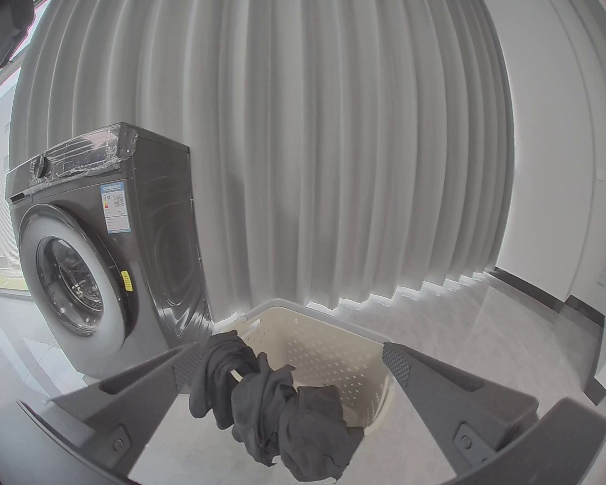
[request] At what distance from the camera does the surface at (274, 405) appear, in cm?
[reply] approx. 28 cm
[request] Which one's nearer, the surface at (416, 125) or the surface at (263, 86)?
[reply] the surface at (263, 86)
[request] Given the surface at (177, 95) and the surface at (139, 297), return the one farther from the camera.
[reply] the surface at (177, 95)
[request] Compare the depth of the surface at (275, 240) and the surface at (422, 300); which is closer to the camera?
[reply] the surface at (275, 240)
